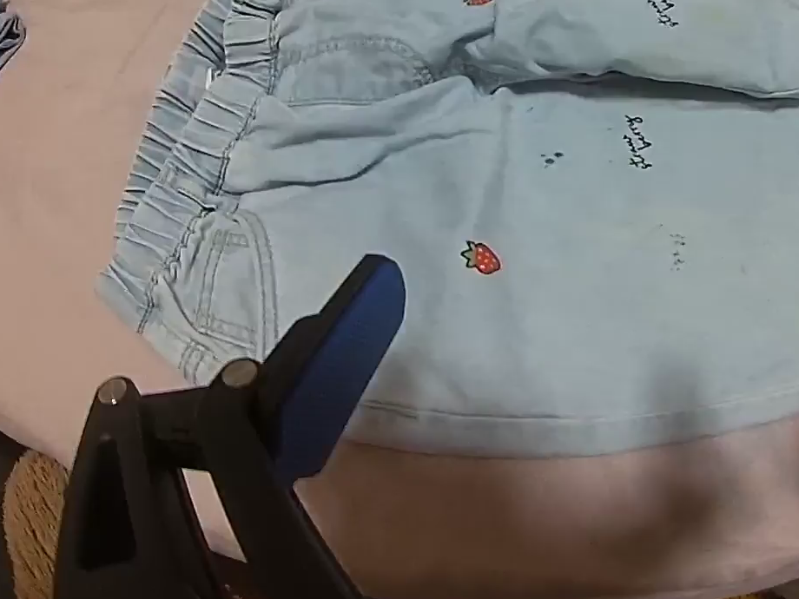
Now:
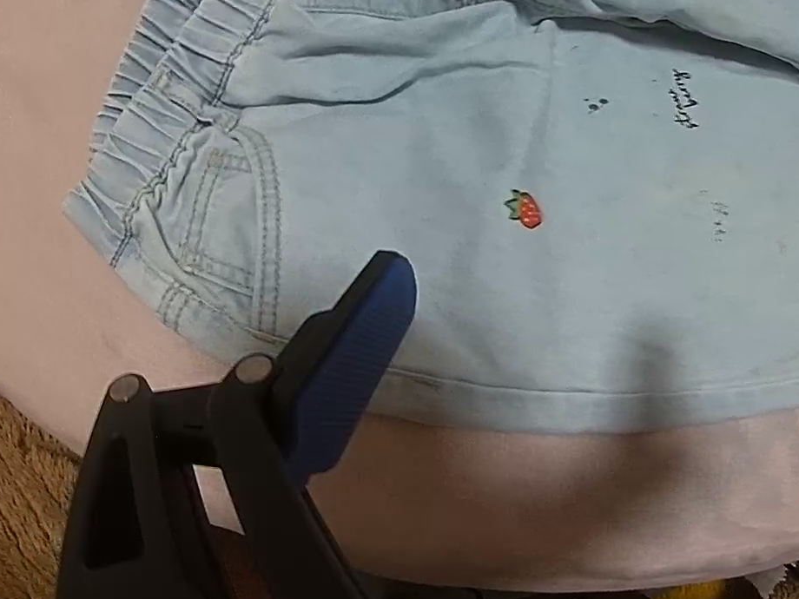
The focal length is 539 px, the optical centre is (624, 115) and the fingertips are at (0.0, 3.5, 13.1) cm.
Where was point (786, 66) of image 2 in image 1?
[741, 96]
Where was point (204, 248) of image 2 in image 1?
[214, 312]
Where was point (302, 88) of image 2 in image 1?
[288, 172]
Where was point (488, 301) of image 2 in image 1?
[454, 343]
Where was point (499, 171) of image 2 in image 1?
[455, 227]
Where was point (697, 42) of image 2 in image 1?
[650, 87]
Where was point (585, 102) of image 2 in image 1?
[542, 157]
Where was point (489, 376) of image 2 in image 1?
[460, 406]
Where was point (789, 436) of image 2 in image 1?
[767, 450]
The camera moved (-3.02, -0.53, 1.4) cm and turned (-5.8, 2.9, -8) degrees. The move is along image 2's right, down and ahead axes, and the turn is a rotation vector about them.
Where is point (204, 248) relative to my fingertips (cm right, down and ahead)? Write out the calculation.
In image 1: (214, 312)
Lens distortion: too large to triangulate
Depth by eye ≈ 11.8 cm
Right of the camera ≈ -12.3 cm
Down from the camera ≈ 3.9 cm
Offset = (right, down, depth) - fingertips = (-12.3, 3.9, 11.8) - (0.0, 3.5, 13.1) = (-12.3, 0.4, -1.3) cm
Between the fingers? no
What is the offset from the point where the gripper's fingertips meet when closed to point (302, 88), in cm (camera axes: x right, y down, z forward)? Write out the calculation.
In image 1: (288, 172)
Lens distortion: too large to triangulate
Depth by eye ≈ 14.9 cm
Right of the camera ≈ -10.2 cm
Down from the camera ≈ -0.9 cm
Offset = (right, down, depth) - fingertips = (-10.2, -0.9, 14.9) - (0.0, 3.5, 13.1) = (-10.2, -4.4, 1.8) cm
Between the fingers? no
